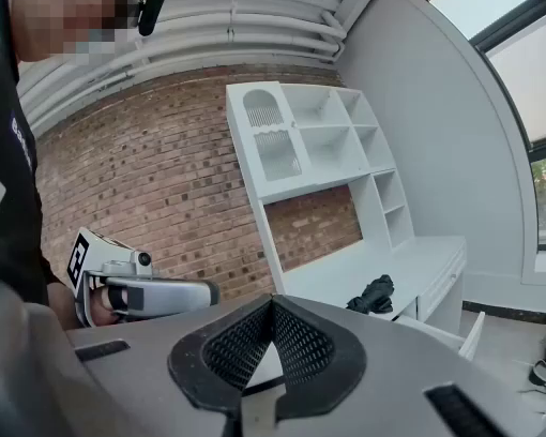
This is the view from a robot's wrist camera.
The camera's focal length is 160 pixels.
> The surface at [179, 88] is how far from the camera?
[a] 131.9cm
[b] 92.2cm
[b] 92.2cm
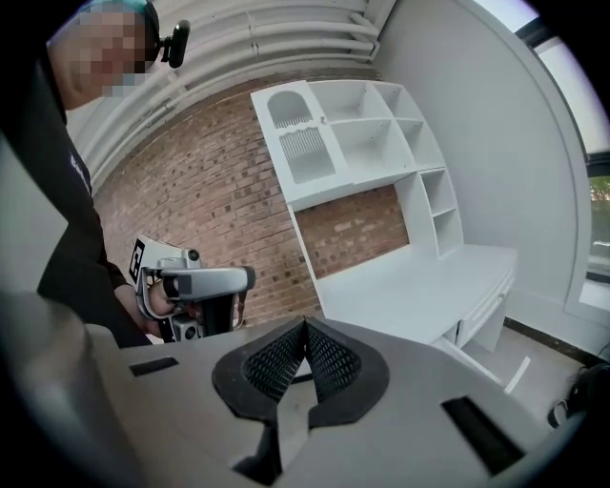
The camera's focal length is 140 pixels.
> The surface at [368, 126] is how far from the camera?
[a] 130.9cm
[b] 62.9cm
[b] 62.9cm
